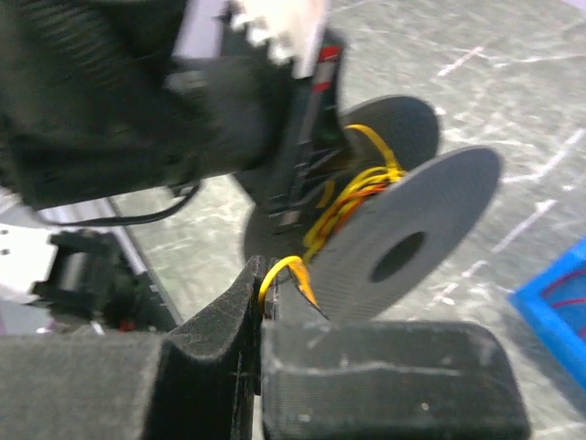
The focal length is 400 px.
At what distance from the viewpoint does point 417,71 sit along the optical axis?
0.58m

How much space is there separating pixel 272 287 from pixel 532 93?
56.4cm

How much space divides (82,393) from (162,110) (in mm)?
136

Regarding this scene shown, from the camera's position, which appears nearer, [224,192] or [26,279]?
[26,279]

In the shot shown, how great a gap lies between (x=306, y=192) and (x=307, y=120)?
0.07 meters

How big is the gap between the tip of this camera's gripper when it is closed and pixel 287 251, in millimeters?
123

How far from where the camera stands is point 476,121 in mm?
527

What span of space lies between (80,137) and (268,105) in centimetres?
8.8

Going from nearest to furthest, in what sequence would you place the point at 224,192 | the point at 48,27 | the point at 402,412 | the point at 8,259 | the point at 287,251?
the point at 402,412
the point at 48,27
the point at 287,251
the point at 8,259
the point at 224,192

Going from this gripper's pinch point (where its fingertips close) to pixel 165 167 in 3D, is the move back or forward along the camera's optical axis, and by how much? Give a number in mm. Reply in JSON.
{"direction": "forward", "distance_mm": 18}

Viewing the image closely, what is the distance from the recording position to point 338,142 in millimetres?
248

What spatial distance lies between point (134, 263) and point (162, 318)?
0.09 meters

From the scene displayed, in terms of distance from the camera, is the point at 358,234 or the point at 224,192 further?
the point at 224,192

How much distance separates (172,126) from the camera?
157 millimetres

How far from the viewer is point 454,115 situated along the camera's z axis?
1.759 feet

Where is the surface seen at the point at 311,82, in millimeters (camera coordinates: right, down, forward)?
(8, -59, 170)

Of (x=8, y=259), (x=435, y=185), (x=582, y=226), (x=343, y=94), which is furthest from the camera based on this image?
(x=343, y=94)

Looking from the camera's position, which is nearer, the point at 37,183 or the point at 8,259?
the point at 37,183

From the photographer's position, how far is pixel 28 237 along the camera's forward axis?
1.147 ft

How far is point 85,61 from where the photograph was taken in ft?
0.33

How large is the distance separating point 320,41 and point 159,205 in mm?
444

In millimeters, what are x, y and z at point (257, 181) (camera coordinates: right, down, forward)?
(-19, -21, 215)

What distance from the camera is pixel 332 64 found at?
175 millimetres

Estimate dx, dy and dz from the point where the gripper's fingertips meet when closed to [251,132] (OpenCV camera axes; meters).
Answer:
(-0.011, -0.058, 0.034)

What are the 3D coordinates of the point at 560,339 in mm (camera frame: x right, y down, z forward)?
(239, 106, 356)

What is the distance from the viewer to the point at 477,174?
10.55 inches

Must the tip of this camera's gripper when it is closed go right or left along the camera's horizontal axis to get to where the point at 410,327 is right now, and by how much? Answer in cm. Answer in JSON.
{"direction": "right", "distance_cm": 1.8}
